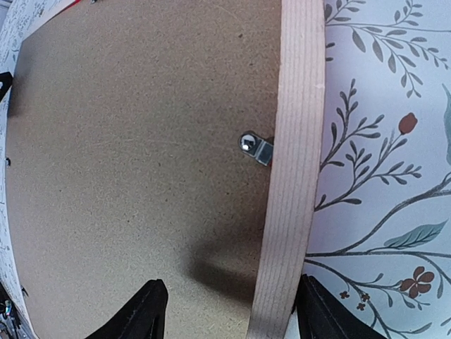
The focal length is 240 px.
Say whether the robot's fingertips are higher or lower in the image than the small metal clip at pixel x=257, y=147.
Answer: Lower.
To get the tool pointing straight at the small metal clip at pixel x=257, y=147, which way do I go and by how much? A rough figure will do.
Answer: Right: 0 in and up: 2 in.
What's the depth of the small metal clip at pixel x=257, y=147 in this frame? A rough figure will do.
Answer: 4 in.
